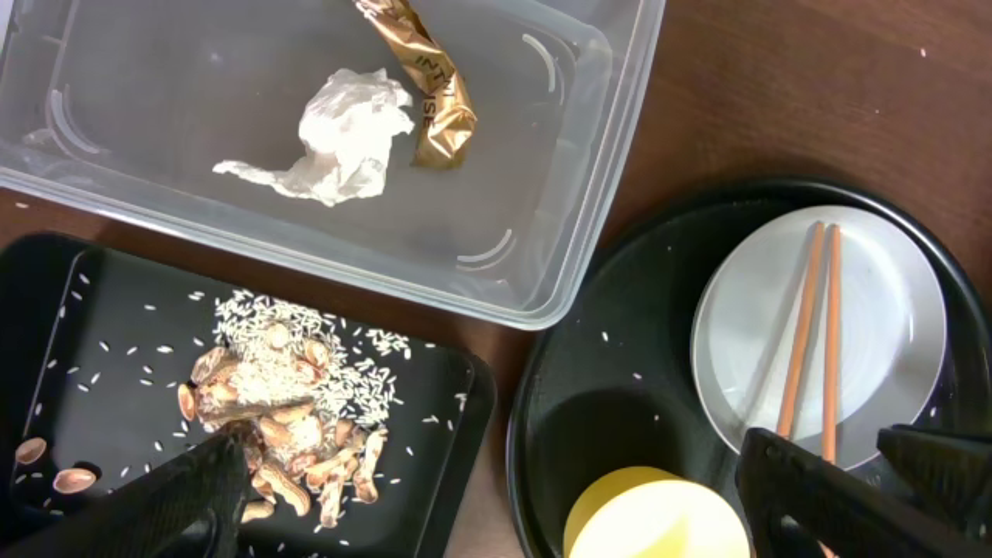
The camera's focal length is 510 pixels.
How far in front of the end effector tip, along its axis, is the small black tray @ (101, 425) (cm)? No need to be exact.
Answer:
16 centimetres
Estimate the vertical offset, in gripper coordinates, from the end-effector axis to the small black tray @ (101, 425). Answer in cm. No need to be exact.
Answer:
14 centimetres down
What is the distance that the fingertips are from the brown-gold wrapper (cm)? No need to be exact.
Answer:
23 centimetres
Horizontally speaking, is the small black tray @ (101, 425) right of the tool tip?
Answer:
no
